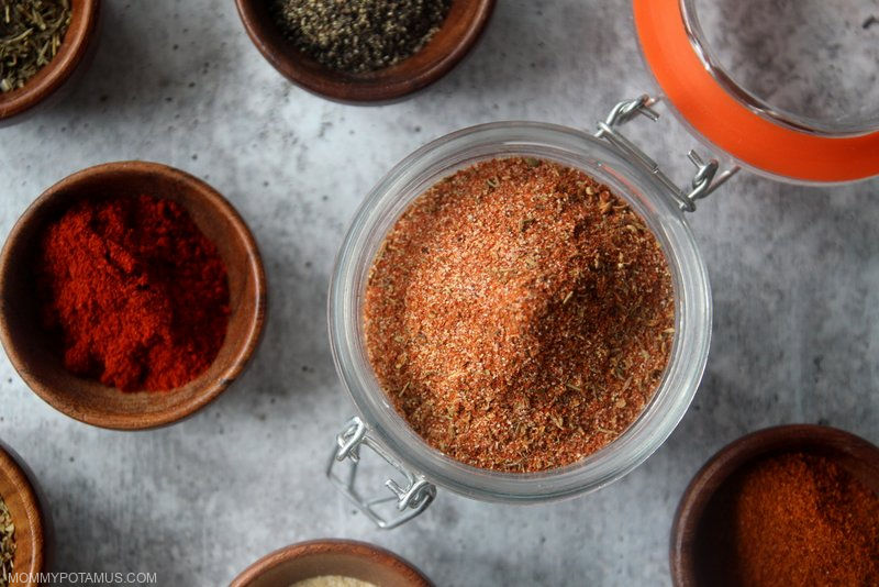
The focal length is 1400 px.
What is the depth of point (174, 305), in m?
0.37
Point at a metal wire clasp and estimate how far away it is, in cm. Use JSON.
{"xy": [643, 159], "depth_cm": 35.5}
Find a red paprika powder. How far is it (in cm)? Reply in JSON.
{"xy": [133, 292], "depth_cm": 36.4}
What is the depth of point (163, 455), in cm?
38.9
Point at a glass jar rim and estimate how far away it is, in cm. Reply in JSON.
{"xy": [625, 188], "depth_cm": 35.7}
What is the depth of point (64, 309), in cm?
37.1
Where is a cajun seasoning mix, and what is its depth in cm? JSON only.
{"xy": [520, 314], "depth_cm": 33.4}
